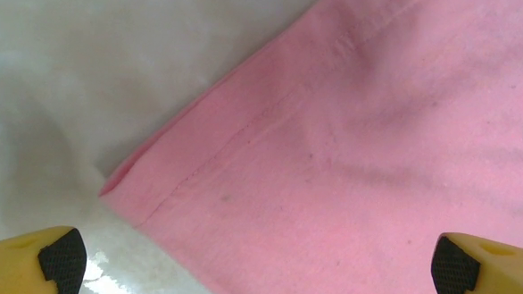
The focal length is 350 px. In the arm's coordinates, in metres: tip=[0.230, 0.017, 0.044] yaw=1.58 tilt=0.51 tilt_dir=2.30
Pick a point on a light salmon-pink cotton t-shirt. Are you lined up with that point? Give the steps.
Light salmon-pink cotton t-shirt: at (383, 127)
Spot straight below the gripper: (221, 204)
Gap right in the image ≈ 0.068 m
Gap up in the image ≈ 0.024 m
Image right, in the arm's axes = (cos(yaw), sin(yaw)) = (cos(1.58), sin(1.58)) = (-0.009, 1.000)
Image up, in the arm's axes = (-sin(yaw), cos(yaw)) = (-1.000, -0.009)
Move = gap right · image right + gap up · image up = 0.068 · (-0.009, 1.000) + 0.024 · (-1.000, -0.009) = (-0.025, 0.068) m
Goal = tip + move = (0.230, 0.017) + (-0.025, 0.068) = (0.205, 0.085) m
Length of the move = √((-0.025)² + 0.068²) = 0.072 m
Lined up (within 0.02 m)? 0.072 ≥ 0.02, so no
